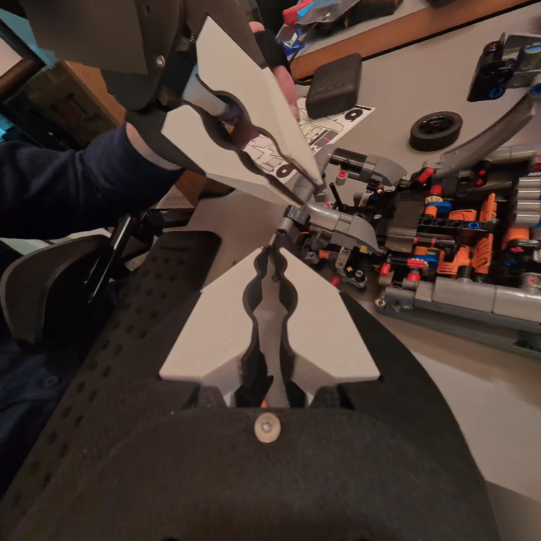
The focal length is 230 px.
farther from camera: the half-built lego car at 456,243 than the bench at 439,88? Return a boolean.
False
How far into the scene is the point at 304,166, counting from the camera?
About 5.0 in
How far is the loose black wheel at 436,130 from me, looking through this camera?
About 8.8 in
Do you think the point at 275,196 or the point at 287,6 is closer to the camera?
The point at 275,196
